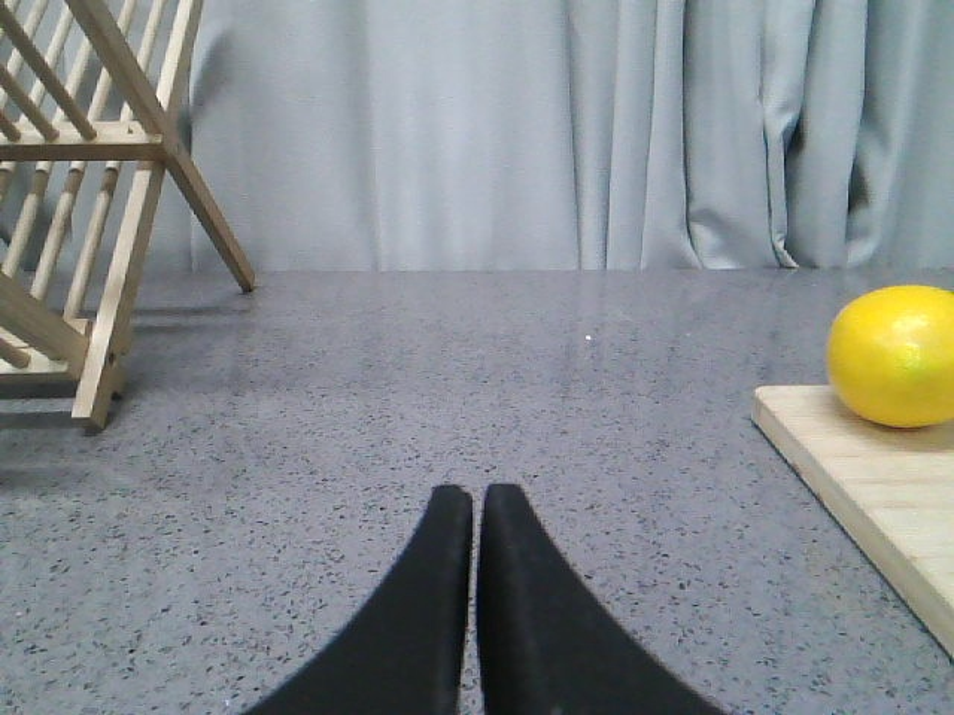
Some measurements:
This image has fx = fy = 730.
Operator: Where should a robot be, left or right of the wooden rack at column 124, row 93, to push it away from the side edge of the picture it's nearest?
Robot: left
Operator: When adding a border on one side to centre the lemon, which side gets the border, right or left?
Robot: right
